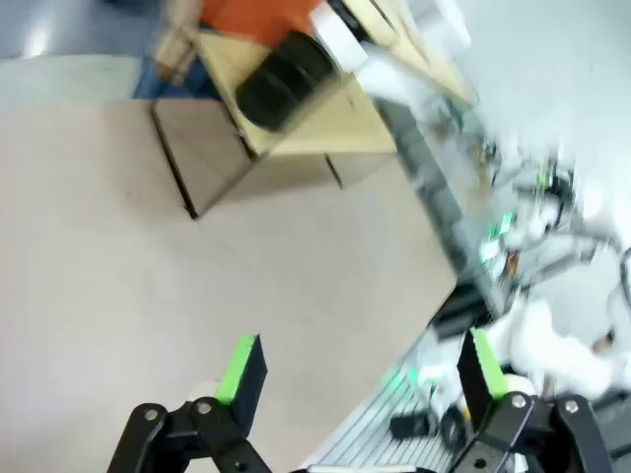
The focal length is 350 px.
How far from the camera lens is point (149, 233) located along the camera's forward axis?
0.45 m

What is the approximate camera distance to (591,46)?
2018 millimetres

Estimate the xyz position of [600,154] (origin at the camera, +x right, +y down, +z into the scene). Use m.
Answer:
(2.250, -0.814, 2.176)

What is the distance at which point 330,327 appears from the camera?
0.65 metres

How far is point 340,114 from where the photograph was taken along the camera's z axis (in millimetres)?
578

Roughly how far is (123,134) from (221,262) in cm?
25.5

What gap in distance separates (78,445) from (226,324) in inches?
10.39

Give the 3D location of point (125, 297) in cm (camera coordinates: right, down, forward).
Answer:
(-23.7, 5.1, 38.2)

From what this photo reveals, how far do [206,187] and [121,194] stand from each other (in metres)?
0.15

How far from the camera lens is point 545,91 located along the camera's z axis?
7.659 ft

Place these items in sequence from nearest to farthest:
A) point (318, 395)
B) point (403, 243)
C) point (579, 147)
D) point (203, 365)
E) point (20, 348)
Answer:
point (20, 348), point (203, 365), point (318, 395), point (403, 243), point (579, 147)

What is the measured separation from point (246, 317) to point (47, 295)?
285 mm

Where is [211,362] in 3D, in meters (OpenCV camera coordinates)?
(-0.145, 0.140, 0.436)

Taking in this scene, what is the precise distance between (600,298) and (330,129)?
102.55 inches

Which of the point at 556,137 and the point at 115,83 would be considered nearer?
the point at 115,83

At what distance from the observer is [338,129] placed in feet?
1.83

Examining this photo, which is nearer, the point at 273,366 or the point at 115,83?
the point at 273,366

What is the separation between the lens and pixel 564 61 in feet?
7.17

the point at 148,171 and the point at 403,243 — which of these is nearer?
the point at 148,171

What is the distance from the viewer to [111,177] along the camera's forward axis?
42.8 centimetres

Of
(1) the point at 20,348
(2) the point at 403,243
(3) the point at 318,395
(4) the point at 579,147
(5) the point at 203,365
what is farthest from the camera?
(4) the point at 579,147

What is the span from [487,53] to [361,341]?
2.96 metres

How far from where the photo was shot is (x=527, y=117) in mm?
2461
